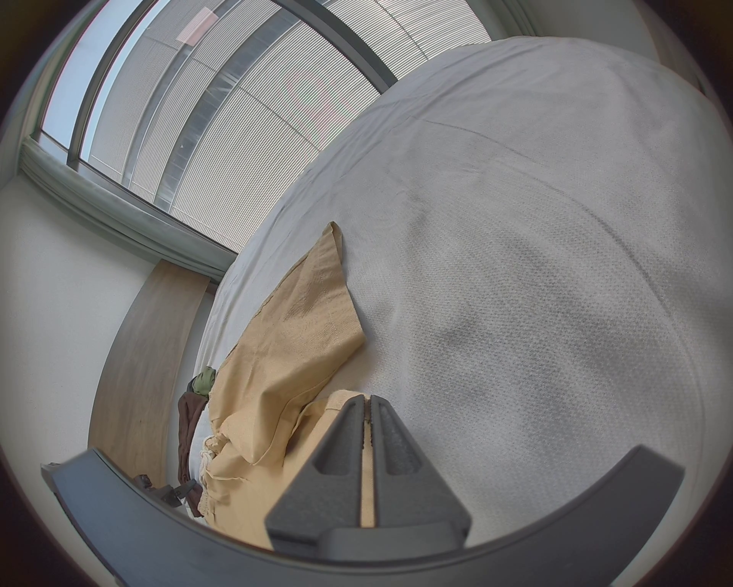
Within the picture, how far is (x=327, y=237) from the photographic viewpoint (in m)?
0.23

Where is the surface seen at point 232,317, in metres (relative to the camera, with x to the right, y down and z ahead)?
(-0.397, 0.070, 0.522)

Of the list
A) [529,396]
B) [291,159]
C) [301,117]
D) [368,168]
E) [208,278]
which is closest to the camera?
[529,396]

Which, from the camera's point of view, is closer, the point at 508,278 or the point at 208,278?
the point at 508,278

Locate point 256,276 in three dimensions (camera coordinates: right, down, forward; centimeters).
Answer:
(-28.6, -4.6, 48.1)

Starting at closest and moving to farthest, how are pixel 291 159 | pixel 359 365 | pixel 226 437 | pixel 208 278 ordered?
pixel 359 365 → pixel 226 437 → pixel 291 159 → pixel 208 278

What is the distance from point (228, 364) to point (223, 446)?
0.16 m

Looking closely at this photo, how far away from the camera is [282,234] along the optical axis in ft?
1.55

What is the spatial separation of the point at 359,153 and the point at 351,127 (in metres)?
0.42

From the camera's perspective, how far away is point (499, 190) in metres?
0.12

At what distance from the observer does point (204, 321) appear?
3.347 ft

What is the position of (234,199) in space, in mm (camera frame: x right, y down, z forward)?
(-766, -556, 965)

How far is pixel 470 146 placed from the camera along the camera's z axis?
15.5cm

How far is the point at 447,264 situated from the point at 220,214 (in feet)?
4.47

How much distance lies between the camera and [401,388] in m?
0.11

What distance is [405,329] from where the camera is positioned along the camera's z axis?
12.7 cm

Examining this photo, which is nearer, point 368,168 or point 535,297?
point 535,297

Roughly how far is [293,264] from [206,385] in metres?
0.45

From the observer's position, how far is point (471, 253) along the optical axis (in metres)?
0.12

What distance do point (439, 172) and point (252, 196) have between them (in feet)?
3.91

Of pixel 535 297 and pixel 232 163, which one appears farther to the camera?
pixel 232 163

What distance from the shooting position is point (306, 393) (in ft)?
0.49

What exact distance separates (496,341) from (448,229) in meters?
0.09
